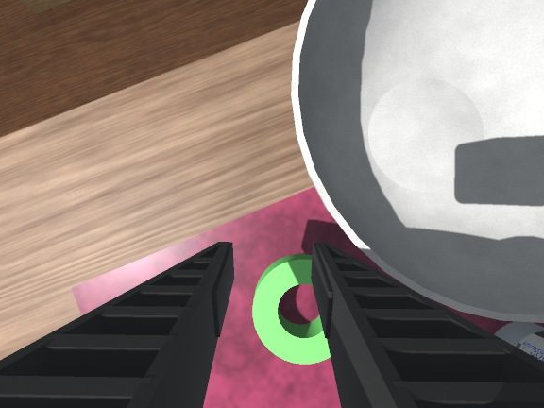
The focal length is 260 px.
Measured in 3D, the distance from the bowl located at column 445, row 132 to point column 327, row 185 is four inches.
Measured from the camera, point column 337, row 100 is six inches away.
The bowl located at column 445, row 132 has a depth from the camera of seven inches.
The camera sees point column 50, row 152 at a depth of seven inches.
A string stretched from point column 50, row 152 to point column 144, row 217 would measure three inches.
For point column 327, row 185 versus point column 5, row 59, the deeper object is point column 5, row 59.
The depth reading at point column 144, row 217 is seven inches.
